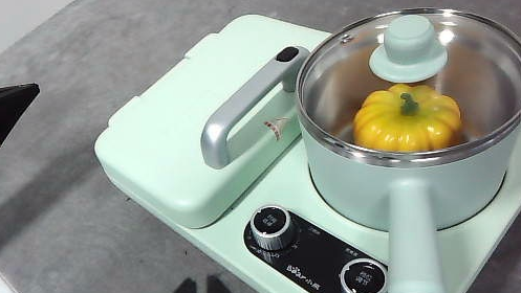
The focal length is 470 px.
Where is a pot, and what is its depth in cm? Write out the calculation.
Position in the image: (411, 195)
Edges: (298, 115), (500, 183)
Apparent size = sqrt((500 - 298)**2 + (183 - 115)**2) = 213 px
Real size ~ 15.4 cm
Depth = focal length * real size / apparent size = 470 * 15.4 / 213 = 34.0 cm
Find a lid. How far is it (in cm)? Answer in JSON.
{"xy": [459, 53], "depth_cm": 35.7}
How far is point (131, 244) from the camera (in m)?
0.501
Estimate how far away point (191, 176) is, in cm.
41.8
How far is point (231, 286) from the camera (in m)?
0.438
